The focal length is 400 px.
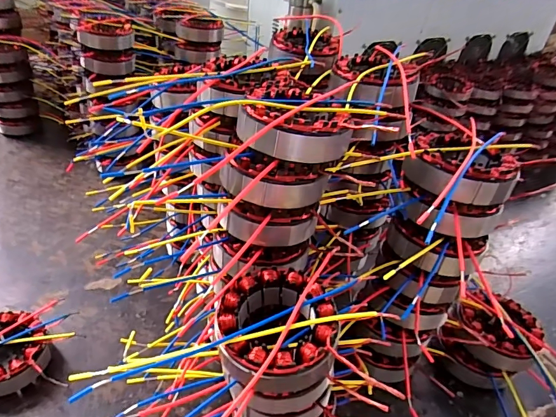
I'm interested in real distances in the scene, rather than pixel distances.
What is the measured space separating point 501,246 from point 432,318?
37.3 cm

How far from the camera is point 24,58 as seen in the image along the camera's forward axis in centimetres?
76.8

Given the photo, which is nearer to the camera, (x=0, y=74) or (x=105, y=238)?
(x=105, y=238)

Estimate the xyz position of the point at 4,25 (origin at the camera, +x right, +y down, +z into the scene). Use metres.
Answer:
(-0.568, -0.378, 0.789)

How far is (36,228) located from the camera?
0.597m

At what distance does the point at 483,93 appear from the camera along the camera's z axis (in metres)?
0.880

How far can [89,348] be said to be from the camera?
44.4 cm

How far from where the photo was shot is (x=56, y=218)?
624mm

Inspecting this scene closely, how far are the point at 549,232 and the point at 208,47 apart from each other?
71.2 cm

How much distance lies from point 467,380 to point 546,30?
1106 mm

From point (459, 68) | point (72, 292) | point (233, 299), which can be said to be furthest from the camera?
point (459, 68)

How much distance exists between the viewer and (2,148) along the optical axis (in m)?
0.775

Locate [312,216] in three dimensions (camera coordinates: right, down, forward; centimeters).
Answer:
(2.8, 0.7, 33.4)

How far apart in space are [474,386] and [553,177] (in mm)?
778

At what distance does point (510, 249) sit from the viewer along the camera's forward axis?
0.707 m

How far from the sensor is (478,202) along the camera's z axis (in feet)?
1.090

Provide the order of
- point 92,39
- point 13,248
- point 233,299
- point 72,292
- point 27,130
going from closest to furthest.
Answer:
point 233,299 < point 72,292 < point 13,248 < point 92,39 < point 27,130

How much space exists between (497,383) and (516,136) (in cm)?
65.5

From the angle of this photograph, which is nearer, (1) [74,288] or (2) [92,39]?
(1) [74,288]

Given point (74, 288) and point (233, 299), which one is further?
point (74, 288)

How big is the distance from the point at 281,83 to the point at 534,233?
2.078 ft

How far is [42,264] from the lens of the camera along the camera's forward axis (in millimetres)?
539

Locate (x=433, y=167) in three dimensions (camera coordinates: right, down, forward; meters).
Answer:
(0.126, -0.034, 0.336)
